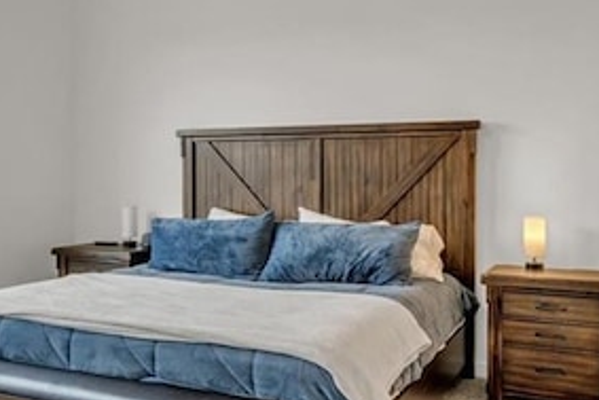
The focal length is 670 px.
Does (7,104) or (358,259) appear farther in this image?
(7,104)

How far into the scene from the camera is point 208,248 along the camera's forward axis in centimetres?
411

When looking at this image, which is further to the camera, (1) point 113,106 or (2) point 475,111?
(1) point 113,106

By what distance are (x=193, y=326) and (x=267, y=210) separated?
2.19 metres

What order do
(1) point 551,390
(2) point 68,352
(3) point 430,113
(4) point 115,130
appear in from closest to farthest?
(2) point 68,352
(1) point 551,390
(3) point 430,113
(4) point 115,130

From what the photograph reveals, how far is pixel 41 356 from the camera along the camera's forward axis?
9.16ft

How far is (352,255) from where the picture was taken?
373 cm

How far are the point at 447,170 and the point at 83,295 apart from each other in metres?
2.33

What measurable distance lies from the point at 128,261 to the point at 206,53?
1670 mm

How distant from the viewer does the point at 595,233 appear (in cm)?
397

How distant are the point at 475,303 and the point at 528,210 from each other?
2.17 ft

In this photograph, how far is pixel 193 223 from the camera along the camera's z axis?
4.27 meters

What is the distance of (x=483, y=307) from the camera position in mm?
4209

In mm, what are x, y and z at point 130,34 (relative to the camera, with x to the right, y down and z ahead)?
(-1371, -1340, 5384)

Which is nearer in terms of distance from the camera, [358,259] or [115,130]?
[358,259]

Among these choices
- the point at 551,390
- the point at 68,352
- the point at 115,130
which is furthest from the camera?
the point at 115,130

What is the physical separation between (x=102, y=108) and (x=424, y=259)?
303cm

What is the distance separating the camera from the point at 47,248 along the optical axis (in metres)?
5.36

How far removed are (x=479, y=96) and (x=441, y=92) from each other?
0.24 meters

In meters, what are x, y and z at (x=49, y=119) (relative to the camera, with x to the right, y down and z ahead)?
(-2.02, -0.65, 5.38)

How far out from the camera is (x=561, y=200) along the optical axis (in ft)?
13.3

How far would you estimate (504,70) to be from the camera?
417cm

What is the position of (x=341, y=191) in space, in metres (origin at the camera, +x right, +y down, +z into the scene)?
(0.29, -0.06, 4.57)
